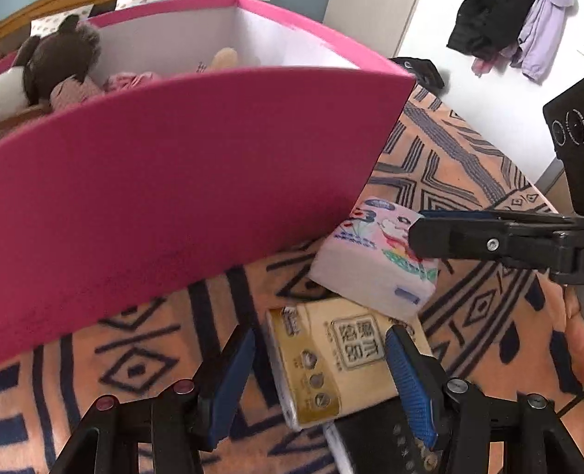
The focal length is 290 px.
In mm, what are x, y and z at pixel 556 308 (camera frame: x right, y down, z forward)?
(234, 60, 166)

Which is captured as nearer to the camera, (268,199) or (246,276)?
(268,199)

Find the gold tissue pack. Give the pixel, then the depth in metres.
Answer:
[333, 363], 0.104 metres

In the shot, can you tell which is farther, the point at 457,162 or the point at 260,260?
the point at 457,162

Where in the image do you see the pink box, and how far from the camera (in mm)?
(157, 210), 90 mm

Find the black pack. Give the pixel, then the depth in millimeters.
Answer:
[384,455], 86 millimeters

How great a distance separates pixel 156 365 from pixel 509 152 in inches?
60.37

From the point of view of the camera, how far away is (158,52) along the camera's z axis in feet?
0.691

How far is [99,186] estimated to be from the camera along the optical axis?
69mm

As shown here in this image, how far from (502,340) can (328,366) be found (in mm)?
132

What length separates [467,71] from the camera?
3.585ft

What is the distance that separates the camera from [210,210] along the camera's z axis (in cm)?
10.5

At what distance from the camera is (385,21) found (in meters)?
1.378

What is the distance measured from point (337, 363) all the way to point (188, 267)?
7.8cm

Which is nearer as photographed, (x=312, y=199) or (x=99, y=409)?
(x=99, y=409)

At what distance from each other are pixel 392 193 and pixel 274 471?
19.8cm

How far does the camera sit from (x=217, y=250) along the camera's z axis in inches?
5.01

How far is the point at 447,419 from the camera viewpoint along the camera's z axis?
0.053m

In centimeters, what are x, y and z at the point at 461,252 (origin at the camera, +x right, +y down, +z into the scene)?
(7.5, 0.6, 11.0)

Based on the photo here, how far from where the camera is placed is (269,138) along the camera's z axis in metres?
0.092
